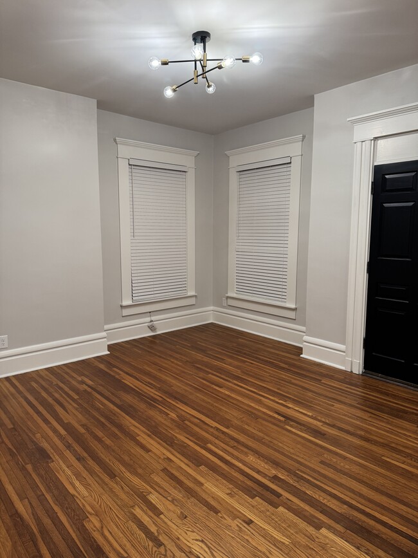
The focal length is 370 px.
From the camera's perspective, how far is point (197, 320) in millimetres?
5949

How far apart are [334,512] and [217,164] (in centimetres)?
496

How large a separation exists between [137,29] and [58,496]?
3140 mm

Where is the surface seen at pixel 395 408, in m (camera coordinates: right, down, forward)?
(1.58, 1.09, 3.14)

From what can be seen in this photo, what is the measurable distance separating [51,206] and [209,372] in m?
2.46

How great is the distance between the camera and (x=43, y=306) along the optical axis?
4.04 metres

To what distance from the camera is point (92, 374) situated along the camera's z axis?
388 cm

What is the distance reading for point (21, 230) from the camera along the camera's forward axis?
384 cm

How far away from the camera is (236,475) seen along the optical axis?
7.47 feet

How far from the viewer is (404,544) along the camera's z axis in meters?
1.78

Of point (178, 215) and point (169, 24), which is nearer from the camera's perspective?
point (169, 24)

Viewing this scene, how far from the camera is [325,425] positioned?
9.43 feet

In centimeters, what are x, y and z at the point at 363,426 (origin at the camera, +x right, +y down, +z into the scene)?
(119, 113, 286)

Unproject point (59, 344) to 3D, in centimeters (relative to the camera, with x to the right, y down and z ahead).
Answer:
(-168, 74, 416)

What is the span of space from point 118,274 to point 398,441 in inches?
143

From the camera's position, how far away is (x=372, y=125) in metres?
3.63

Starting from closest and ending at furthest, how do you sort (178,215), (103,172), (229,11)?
(229,11) < (103,172) < (178,215)

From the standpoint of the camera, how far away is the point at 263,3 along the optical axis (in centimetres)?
242

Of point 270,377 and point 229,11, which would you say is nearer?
point 229,11

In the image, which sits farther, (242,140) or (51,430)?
(242,140)

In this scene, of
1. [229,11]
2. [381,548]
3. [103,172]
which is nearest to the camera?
[381,548]

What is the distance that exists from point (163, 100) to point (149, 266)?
216 centimetres

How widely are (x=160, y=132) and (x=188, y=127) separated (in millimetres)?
454
